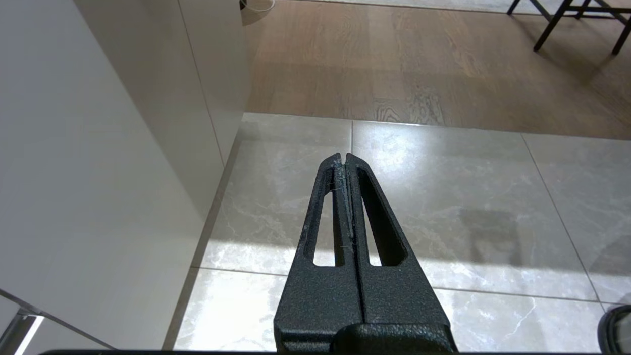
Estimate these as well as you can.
Need to know the nearer one: pixel (255, 300) or pixel (165, 154).

pixel (165, 154)

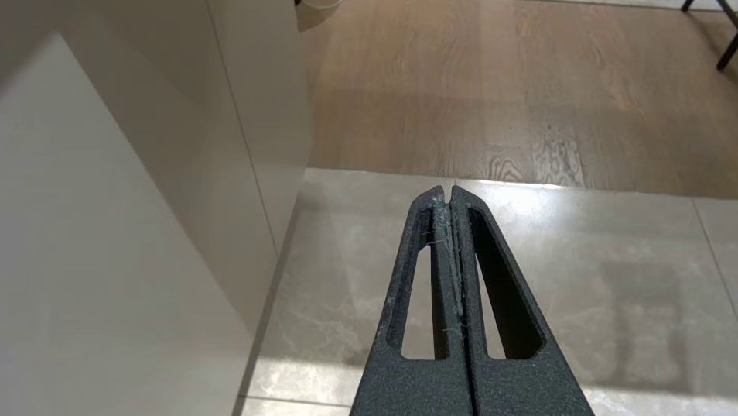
Need to know the nearer one: pixel (555, 3) or pixel (182, 253).

pixel (182, 253)

